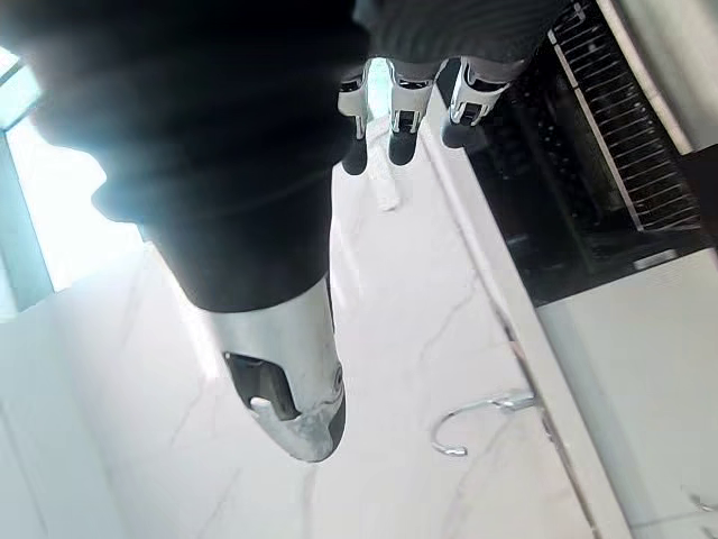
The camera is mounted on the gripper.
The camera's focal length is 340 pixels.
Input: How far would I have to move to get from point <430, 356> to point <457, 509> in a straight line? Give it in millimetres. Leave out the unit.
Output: 371
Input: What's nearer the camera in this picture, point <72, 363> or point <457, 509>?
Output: point <457, 509>
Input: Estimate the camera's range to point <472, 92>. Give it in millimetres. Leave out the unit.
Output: 136
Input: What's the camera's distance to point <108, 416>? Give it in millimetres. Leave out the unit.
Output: 1160
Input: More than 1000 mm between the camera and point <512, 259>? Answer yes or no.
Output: No.
